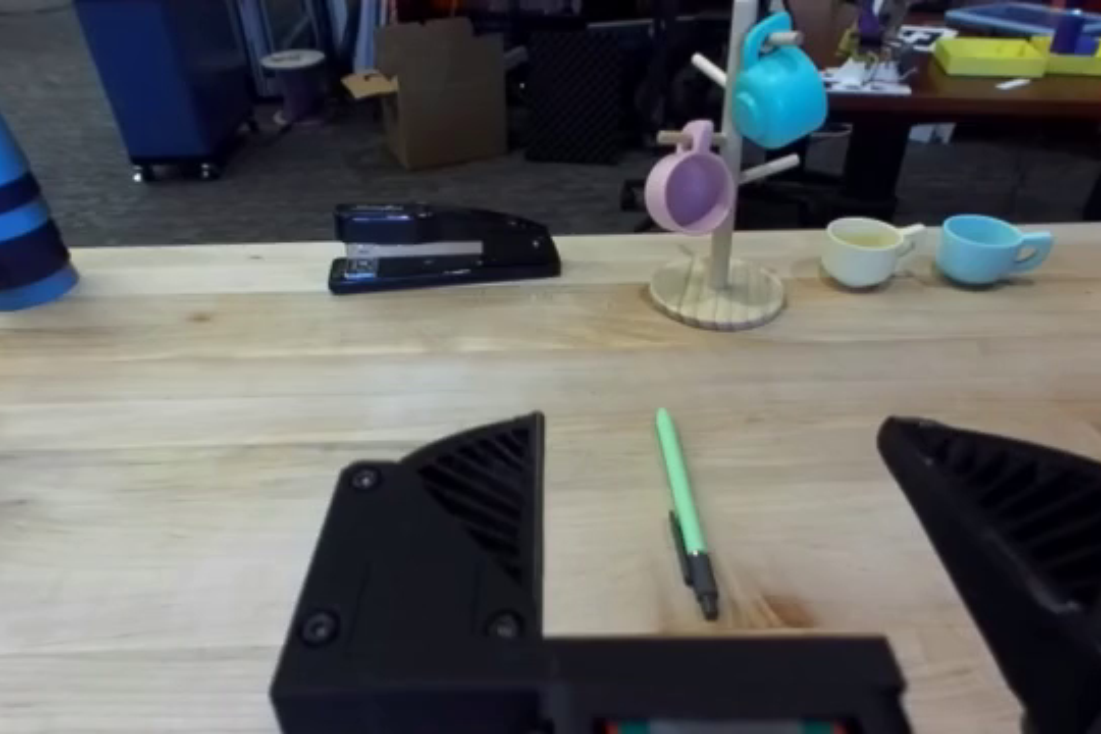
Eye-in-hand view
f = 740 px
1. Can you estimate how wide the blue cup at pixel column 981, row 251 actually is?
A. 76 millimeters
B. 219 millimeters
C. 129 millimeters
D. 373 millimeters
A
